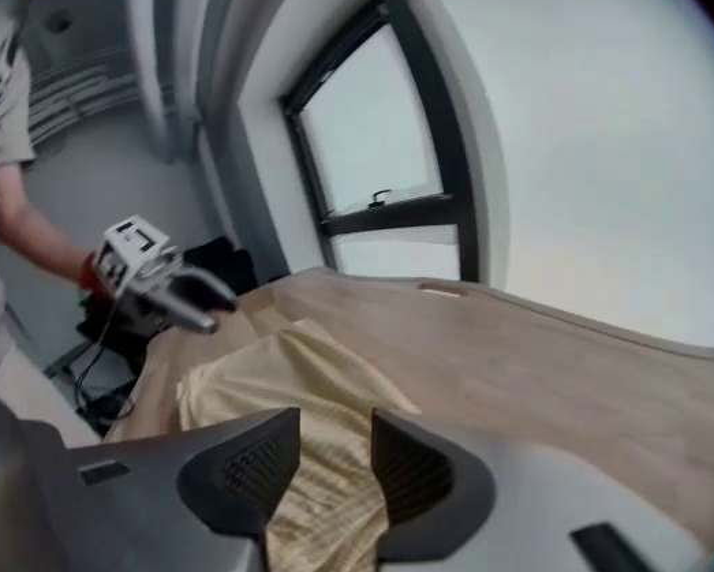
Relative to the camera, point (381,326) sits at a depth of 349mm.
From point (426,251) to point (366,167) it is 498mm.
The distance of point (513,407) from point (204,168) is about 2109mm.
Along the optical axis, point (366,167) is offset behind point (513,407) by 780mm.
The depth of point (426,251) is 841mm.
